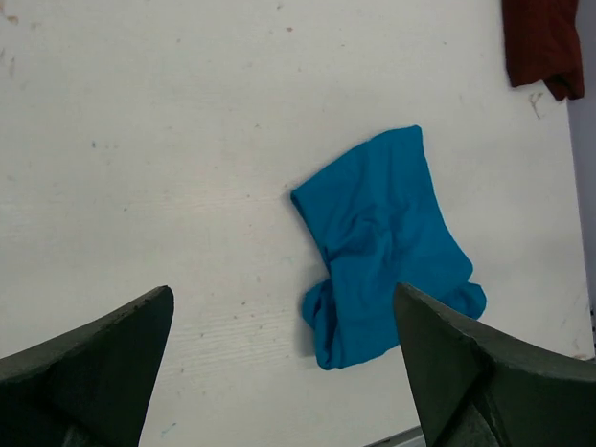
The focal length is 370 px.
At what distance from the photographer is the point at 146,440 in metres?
0.34

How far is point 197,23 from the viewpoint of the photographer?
0.38 m

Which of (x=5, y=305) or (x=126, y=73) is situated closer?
(x=5, y=305)

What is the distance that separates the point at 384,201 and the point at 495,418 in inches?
15.14

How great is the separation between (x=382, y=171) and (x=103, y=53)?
0.32 meters

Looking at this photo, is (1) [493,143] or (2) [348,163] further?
(1) [493,143]

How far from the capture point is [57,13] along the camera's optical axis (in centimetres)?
33.4

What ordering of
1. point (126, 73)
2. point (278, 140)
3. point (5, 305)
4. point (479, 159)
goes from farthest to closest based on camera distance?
point (479, 159) → point (278, 140) → point (126, 73) → point (5, 305)

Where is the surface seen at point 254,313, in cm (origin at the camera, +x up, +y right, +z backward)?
(-9.3, -4.5, -38.6)

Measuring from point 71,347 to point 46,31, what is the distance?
35.4 cm

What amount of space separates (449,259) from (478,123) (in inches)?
9.05

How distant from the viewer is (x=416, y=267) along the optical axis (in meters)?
0.43

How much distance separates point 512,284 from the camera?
0.55m

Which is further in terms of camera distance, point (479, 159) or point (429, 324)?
point (479, 159)

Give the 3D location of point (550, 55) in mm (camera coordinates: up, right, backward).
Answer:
(261, 391, -568)

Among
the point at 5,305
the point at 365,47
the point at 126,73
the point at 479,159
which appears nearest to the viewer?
the point at 5,305

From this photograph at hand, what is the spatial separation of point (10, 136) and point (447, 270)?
45.7 cm

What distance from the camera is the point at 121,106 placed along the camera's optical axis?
34.9cm

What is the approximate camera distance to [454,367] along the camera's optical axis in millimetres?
91

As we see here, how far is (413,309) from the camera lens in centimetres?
12.4

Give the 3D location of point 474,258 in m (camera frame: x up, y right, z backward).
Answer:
(-0.050, 0.251, -0.524)

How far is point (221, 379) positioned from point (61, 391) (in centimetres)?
31.4

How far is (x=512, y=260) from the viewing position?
0.56 m
